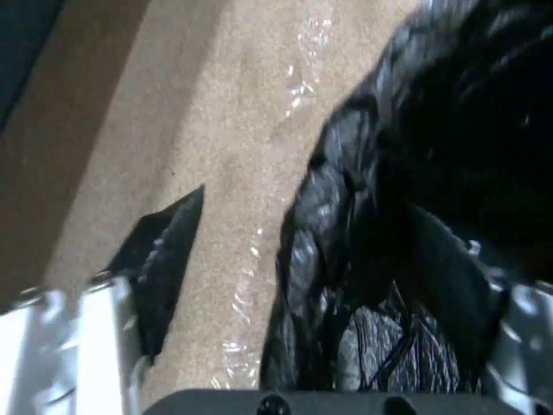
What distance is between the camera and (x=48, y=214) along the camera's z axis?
0.402m

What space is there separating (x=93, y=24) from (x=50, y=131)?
0.527ft

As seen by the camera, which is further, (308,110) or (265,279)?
(308,110)

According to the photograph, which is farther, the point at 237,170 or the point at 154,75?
the point at 154,75

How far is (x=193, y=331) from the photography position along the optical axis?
343 millimetres

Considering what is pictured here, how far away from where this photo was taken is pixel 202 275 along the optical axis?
35.9cm

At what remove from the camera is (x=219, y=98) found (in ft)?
1.385

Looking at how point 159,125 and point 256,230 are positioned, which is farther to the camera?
point 159,125

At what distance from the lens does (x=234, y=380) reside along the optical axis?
0.324 metres

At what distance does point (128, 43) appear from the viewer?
0.466 meters

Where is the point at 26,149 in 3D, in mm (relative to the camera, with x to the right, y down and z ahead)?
(-385, -67, 433)

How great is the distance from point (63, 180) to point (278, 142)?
0.320 metres

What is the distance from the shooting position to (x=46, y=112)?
0.447 m

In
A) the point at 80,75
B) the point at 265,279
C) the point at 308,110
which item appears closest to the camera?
the point at 265,279

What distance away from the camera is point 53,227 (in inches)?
15.56

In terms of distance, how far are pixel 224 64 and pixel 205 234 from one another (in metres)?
0.203

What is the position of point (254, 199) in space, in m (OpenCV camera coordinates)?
(-0.028, -0.008, 0.376)

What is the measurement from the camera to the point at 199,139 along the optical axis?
408 millimetres

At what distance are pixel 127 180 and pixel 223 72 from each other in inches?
7.29

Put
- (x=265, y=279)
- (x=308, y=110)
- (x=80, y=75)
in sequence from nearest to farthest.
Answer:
(x=265, y=279) → (x=308, y=110) → (x=80, y=75)

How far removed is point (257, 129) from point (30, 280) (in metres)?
0.345

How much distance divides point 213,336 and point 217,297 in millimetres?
35

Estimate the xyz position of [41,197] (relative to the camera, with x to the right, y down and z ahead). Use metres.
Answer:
(-0.342, -0.011, 0.409)
